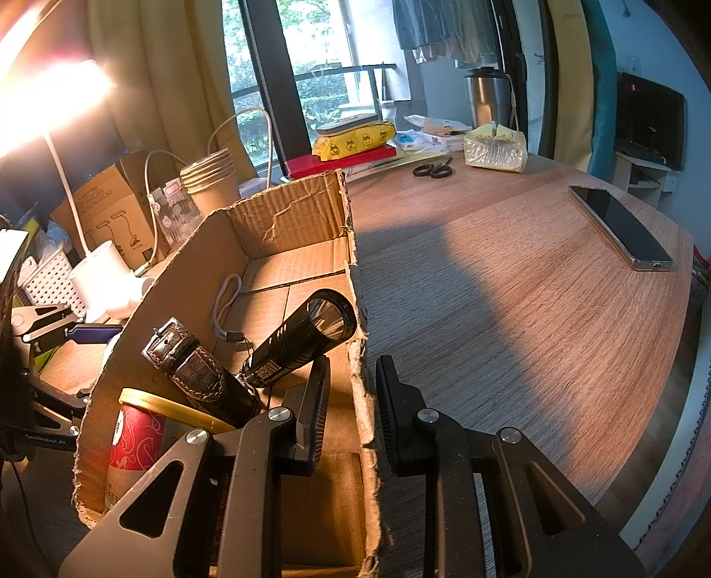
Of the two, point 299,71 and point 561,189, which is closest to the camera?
point 561,189
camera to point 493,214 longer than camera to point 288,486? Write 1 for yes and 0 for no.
1
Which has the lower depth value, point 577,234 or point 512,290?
point 512,290
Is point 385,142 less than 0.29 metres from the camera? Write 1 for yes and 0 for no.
0
